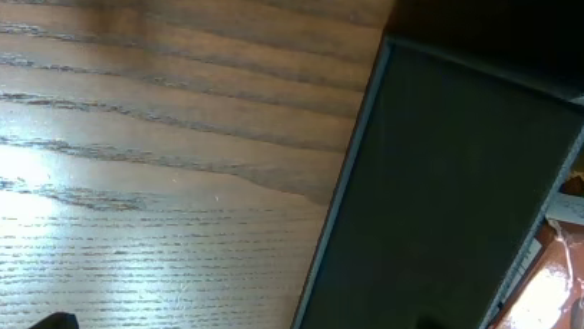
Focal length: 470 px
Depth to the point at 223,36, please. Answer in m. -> 0.150 metres
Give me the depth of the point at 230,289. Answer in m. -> 0.195 metres
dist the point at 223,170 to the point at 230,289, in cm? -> 5.7 centimetres
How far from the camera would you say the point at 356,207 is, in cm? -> 18.0 centimetres
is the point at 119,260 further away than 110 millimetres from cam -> yes
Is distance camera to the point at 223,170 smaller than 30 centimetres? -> yes
